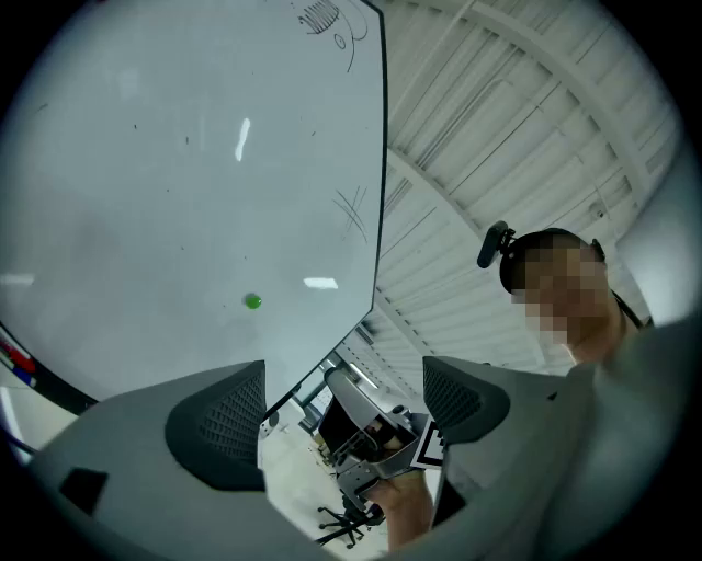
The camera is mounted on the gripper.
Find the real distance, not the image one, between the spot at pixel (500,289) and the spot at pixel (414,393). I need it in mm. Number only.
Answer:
4035
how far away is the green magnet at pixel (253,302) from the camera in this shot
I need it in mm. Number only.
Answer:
322
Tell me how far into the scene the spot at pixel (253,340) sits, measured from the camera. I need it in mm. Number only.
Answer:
360
